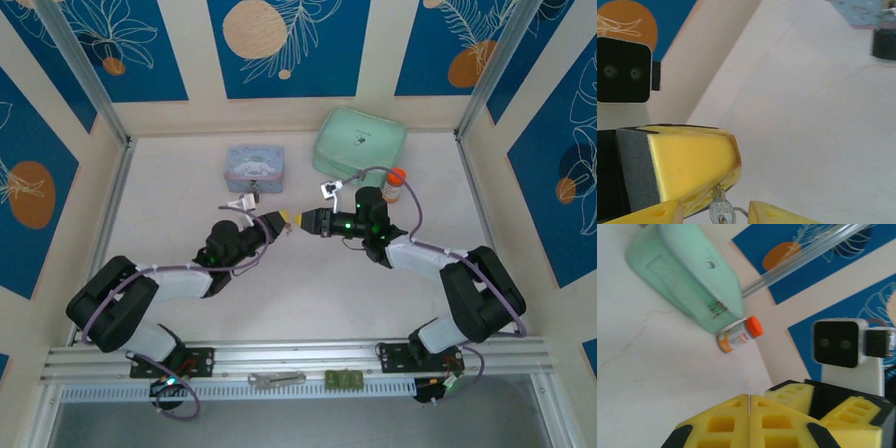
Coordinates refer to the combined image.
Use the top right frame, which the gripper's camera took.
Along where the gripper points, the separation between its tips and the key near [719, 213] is 0.019 meters.
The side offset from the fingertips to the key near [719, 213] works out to 0.002 meters to the right.
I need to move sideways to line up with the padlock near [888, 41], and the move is 0.177 meters to the right.
